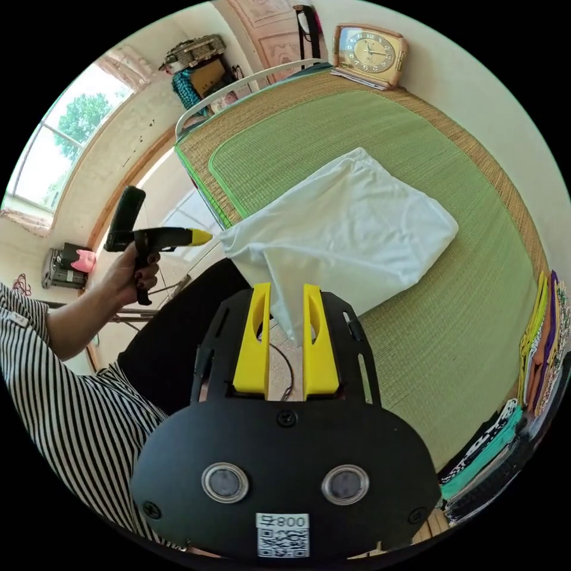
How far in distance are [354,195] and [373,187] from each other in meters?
0.065

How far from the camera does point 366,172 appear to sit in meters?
0.348

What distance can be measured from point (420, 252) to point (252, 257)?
0.400 m

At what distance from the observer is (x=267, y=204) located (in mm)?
404

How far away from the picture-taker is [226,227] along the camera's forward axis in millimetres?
418

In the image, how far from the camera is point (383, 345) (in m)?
0.318

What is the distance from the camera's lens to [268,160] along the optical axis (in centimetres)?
42.6

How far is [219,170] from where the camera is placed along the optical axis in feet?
1.502

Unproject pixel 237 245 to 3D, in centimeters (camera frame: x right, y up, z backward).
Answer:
(-11.1, 10.7, -38.1)

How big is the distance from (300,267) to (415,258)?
0.908 ft

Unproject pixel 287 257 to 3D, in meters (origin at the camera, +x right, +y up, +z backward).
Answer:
(0.008, 0.074, -0.368)

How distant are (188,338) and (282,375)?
89.7 centimetres

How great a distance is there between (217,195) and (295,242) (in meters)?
0.301

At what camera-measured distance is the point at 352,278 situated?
346mm

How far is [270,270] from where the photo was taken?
36.3 cm

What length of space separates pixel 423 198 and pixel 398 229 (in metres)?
0.150

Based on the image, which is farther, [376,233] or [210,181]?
[210,181]

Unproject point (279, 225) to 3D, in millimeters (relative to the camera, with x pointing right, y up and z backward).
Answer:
(-10, 155, -384)

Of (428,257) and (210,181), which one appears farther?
(210,181)

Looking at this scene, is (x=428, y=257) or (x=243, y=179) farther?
(x=243, y=179)

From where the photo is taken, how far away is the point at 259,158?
0.435 meters
